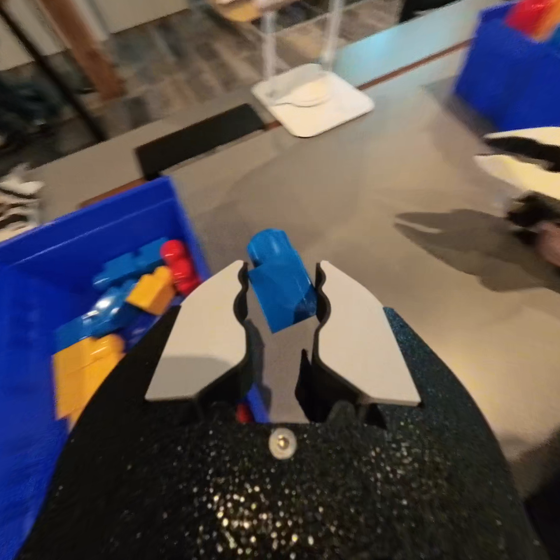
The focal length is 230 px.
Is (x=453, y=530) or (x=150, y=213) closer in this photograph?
(x=453, y=530)

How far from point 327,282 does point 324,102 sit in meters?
0.504

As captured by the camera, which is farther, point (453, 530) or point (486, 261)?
point (486, 261)

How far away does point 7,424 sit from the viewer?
19.6cm

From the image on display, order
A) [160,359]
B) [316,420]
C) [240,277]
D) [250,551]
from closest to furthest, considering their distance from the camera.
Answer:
1. [250,551]
2. [160,359]
3. [240,277]
4. [316,420]

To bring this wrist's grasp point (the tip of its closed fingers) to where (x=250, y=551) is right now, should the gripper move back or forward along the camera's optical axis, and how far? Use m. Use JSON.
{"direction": "back", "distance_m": 0.107}

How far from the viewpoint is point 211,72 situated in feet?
6.369

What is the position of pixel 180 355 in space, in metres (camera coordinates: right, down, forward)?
(-0.031, 0.023, 0.073)

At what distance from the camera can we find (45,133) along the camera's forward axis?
179.6 centimetres

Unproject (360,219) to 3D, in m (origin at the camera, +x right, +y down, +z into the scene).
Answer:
(0.115, -0.087, 0.338)

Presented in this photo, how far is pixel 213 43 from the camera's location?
2175 mm

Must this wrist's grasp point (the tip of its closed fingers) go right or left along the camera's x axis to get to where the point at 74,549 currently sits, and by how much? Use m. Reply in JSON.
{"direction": "left", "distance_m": 0.033}

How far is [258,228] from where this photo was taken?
350mm

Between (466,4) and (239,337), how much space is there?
99.0 cm

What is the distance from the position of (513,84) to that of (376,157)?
0.208 m

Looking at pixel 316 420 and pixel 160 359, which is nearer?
pixel 160 359

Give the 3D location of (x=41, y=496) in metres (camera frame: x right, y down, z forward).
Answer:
(-0.195, 0.177, 0.193)

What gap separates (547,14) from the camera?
329mm

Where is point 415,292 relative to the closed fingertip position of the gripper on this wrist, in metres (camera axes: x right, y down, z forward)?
(0.162, 0.024, 0.139)

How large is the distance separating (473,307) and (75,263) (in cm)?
47.8

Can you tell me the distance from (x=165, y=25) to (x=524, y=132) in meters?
3.709

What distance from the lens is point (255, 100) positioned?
1.637ft

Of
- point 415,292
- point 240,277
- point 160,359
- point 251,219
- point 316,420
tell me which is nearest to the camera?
point 160,359

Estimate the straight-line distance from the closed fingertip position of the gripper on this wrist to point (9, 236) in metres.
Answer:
0.496

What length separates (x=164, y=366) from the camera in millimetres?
69

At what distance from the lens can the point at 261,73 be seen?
6.068 ft

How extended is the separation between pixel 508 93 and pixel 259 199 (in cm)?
41.2
